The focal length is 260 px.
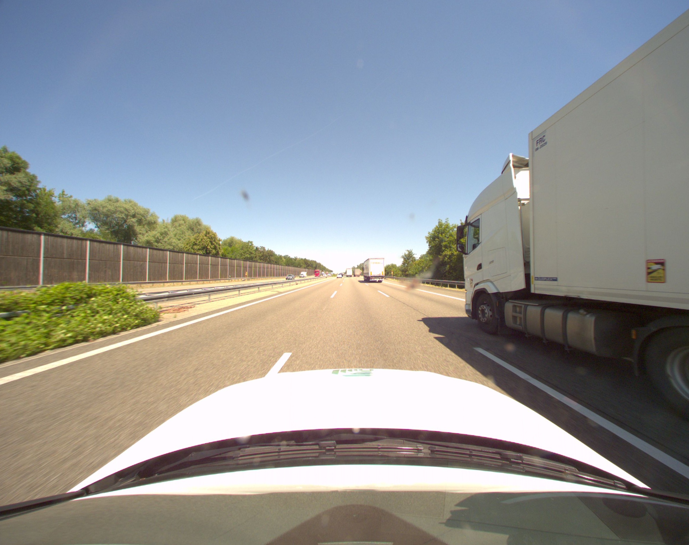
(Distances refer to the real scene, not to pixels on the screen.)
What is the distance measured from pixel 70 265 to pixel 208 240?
1096 inches

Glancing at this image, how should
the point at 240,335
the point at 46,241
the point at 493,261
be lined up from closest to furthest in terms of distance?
the point at 493,261, the point at 240,335, the point at 46,241

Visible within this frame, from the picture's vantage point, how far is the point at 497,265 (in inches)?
230

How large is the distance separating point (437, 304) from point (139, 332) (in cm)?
1124

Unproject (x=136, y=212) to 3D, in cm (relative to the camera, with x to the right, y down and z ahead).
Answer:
(-5166, -1396, 6266)

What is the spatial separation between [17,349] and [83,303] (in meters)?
2.69

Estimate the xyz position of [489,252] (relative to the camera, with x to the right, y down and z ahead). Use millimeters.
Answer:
(3353, -445, 6183)

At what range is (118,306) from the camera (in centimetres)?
747

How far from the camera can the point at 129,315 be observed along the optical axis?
7574mm

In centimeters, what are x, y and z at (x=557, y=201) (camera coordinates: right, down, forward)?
(331, -110, 410)

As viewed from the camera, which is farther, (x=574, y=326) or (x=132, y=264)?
(x=132, y=264)

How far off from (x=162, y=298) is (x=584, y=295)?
12810 mm

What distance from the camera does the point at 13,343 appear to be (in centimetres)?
490

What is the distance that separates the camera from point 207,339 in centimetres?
613

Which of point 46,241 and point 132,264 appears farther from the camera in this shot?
point 132,264

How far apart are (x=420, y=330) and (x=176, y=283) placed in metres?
45.8

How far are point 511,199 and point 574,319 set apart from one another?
2614 mm

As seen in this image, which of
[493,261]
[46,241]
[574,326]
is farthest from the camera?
[46,241]

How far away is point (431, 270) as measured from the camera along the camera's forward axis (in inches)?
1622

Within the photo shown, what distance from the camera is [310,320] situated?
8432mm

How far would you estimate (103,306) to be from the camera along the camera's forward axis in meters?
7.25

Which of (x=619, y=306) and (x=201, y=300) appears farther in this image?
(x=201, y=300)

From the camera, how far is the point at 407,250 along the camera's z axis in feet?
206
